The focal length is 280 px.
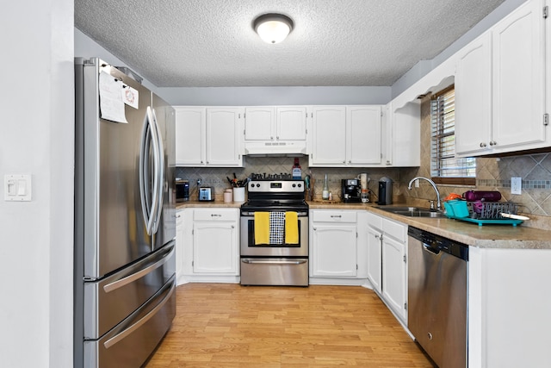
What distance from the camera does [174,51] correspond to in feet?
9.30

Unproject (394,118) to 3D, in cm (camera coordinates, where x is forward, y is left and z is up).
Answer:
(329, -139, 76)

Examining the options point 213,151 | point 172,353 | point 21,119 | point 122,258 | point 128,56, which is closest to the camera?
point 21,119

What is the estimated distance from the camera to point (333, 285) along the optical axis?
10.7 feet

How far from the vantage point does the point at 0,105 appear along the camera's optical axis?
1.23 meters

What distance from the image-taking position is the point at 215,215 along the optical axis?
328 cm

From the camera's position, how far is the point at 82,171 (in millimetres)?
1345

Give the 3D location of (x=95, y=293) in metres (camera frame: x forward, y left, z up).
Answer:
(1.36, 0.87, -0.53)

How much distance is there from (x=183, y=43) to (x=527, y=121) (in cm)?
269

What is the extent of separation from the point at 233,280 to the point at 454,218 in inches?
93.3

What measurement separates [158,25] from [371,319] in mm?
3096

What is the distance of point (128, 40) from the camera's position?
262cm

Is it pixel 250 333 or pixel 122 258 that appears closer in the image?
pixel 122 258

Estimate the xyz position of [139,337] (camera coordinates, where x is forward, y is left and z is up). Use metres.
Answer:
(1.69, 0.82, -0.92)

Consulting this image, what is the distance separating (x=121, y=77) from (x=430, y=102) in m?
2.94

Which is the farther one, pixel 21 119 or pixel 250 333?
pixel 250 333

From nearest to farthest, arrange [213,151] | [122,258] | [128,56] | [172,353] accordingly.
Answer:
[122,258] < [172,353] < [128,56] < [213,151]

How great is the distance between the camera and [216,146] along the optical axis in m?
3.63

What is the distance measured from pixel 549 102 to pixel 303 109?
8.17 feet

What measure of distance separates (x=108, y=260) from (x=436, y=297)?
1.86m

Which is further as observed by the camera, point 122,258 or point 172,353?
point 172,353

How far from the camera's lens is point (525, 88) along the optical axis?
4.77 feet

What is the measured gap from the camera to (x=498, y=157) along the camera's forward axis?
2.05m
